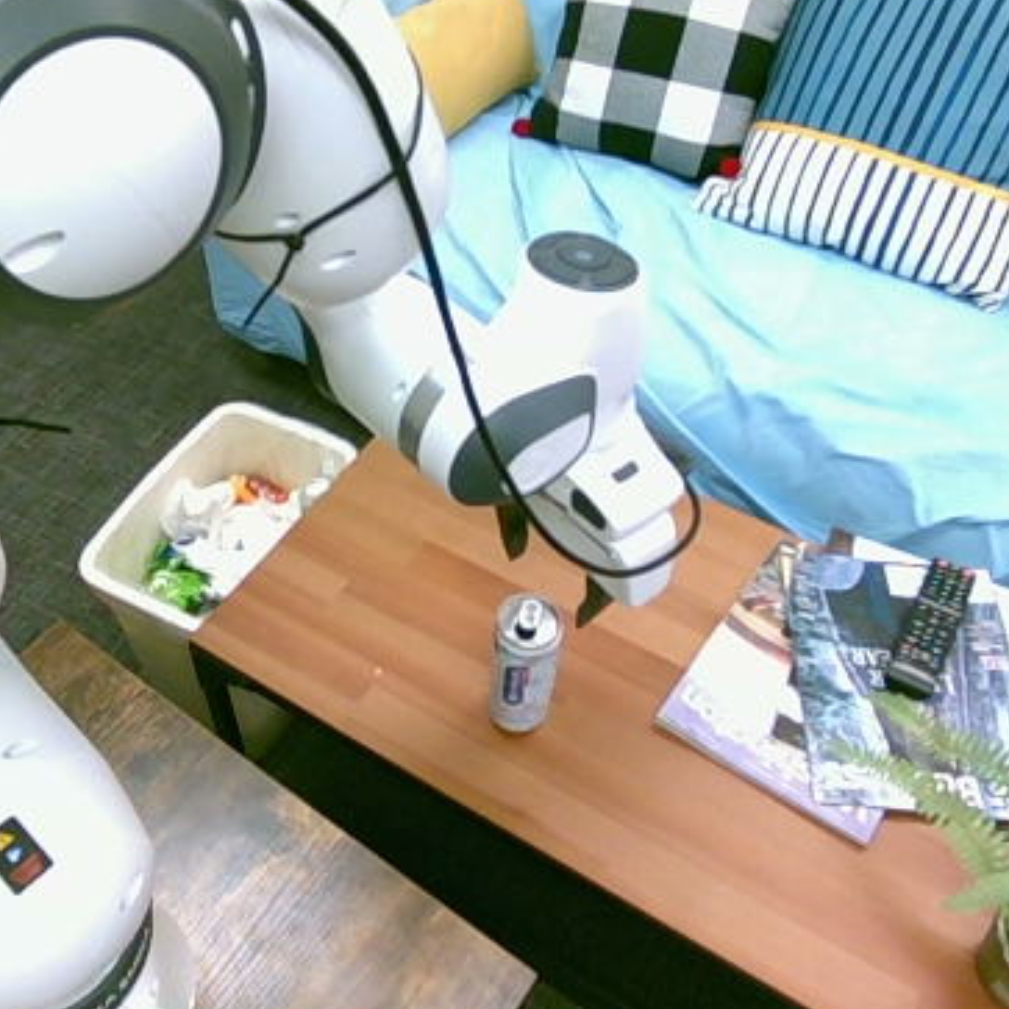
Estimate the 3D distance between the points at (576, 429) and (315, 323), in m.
0.169
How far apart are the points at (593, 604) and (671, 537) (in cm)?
11.7
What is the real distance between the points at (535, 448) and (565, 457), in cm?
3.4
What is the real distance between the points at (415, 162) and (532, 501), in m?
0.436
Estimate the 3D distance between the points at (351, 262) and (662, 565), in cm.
40.5
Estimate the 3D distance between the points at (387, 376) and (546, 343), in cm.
9.8
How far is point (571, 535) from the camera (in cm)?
81.0
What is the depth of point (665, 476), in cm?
73.9
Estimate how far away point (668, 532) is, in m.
0.753
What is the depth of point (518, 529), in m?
0.910
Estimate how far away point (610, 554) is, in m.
0.774
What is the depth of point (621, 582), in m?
0.779
